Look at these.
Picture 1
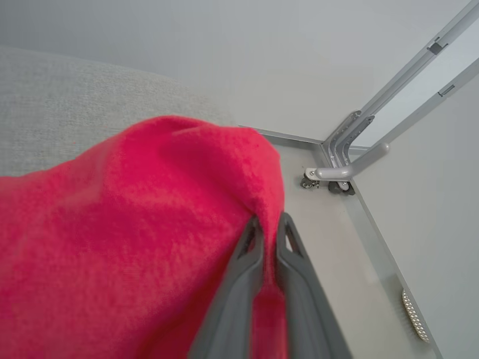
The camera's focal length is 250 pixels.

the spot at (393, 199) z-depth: 25.3 in.
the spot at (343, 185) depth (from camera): 30.8 in.
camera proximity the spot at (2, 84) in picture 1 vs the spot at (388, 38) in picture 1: The spot at (2, 84) in picture 1.
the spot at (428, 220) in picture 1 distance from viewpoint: 21.8 in.
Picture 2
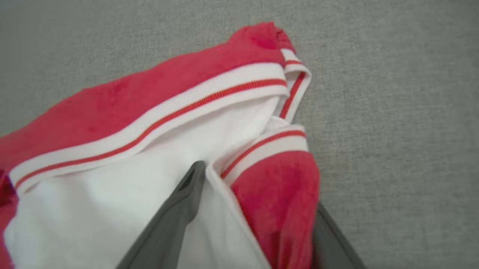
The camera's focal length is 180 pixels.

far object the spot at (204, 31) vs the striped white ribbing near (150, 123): The spot at (204, 31).
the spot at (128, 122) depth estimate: 4.2 in.
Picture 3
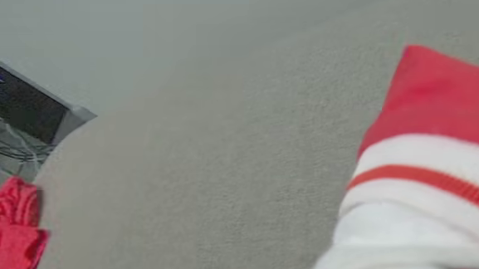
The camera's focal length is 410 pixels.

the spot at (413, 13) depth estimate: 12.8 in.
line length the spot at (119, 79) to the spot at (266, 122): 29.9 in.
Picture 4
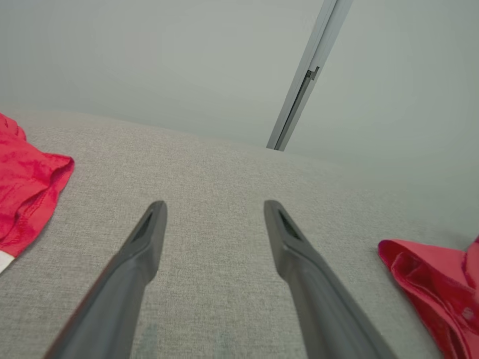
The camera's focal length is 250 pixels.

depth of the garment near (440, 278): 8.5 in.
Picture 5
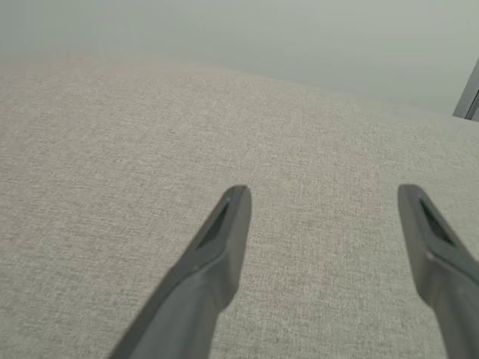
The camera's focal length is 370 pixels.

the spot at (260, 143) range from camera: 12.1 in.
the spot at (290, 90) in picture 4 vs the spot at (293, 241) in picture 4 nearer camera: The spot at (293, 241) in picture 4.
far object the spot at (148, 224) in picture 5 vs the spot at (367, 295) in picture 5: The spot at (148, 224) in picture 5.
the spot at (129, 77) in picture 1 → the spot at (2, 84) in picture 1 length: 4.3 in.
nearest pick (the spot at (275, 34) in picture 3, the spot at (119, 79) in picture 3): The spot at (275, 34) in picture 3.
